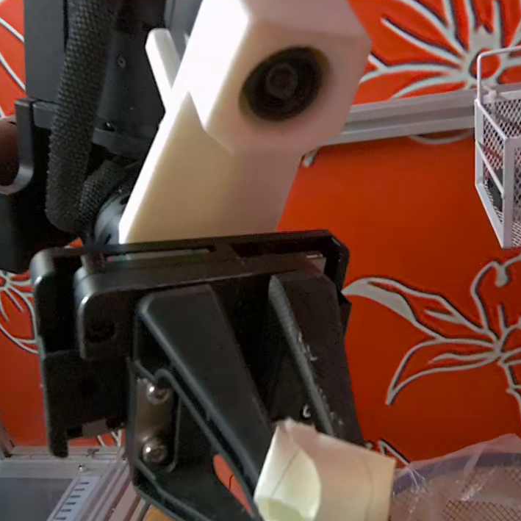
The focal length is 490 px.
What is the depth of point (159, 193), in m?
0.14
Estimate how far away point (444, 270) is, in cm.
58.2
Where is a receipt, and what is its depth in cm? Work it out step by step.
Location: (325, 483)
Endpoints: (259, 478), (388, 516)
Size in pixels = √((388 - 259)² + (516 - 478)²) = 134 px
Real size ≈ 2.8 cm
Distance from the camera = focal length · real size / size in pixels = 490 · 2.8 / 134 = 10.2 cm
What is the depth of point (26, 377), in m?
0.74
